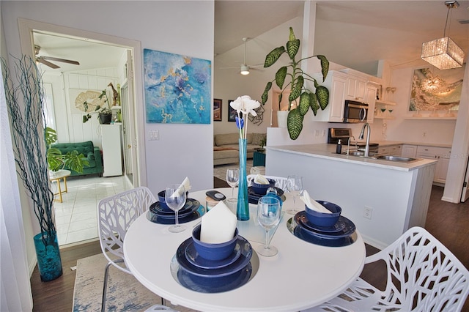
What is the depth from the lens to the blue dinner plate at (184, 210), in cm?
124.0
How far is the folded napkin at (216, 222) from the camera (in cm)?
86.1
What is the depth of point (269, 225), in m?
0.873
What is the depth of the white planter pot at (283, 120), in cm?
320.5
